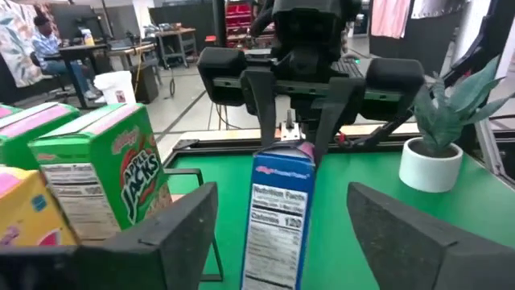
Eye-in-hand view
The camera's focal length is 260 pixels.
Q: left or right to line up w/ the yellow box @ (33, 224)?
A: left
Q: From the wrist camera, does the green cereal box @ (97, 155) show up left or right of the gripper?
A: left
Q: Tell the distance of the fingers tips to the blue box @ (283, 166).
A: about 5.5 cm
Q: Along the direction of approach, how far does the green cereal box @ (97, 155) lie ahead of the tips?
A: about 5.3 cm
